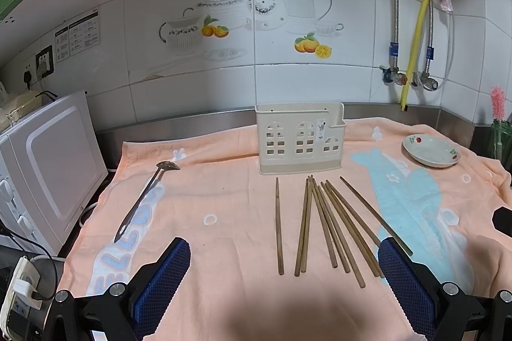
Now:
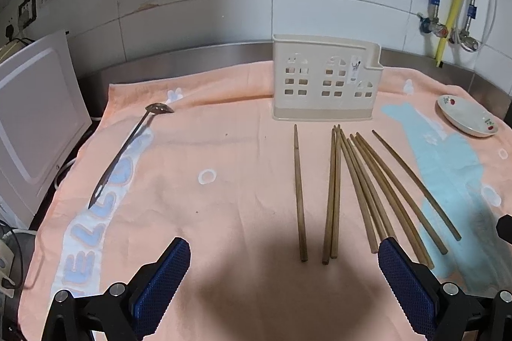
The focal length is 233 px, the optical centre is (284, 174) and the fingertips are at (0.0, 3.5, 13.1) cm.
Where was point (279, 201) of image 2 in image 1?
[264, 236]
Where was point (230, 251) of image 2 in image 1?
[227, 271]
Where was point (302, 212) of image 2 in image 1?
[280, 243]
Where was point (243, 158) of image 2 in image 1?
[236, 205]
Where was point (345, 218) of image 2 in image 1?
[313, 245]
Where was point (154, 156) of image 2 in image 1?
[167, 204]
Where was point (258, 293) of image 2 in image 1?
[248, 302]
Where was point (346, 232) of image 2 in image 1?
[313, 255]
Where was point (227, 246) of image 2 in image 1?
[226, 268]
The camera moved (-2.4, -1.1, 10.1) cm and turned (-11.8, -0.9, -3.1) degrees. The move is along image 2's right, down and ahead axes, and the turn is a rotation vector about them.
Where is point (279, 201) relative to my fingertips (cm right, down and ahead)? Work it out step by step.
In image 1: (264, 236)
Lens distortion: too large to triangulate
Estimated depth ≈ 26.9 cm
Right of the camera = (x - centre x) × depth / focal length = (279 - 284) × 26.9 / 233 = -0.6 cm
Down from the camera = (y - centre y) × depth / focal length = (201 - 174) × 26.9 / 233 = 3.1 cm
From the fingertips = (right, down, depth) - fingertips = (-0.6, 3.1, 26.9) - (0.0, 3.5, 13.1) = (-0.6, -0.4, 13.8) cm
Would the fingertips close on that exact spot? no
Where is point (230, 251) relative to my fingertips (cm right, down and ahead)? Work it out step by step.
In image 1: (227, 271)
Lens distortion: too large to triangulate
Estimated depth ≈ 21.8 cm
Right of the camera ≈ -5.4 cm
Down from the camera ≈ 7.7 cm
From the fingertips = (right, down, depth) - fingertips = (-5.4, 7.7, 21.8) - (0.0, 3.5, 13.1) = (-5.4, 4.2, 8.7) cm
Would the fingertips close on that exact spot? no
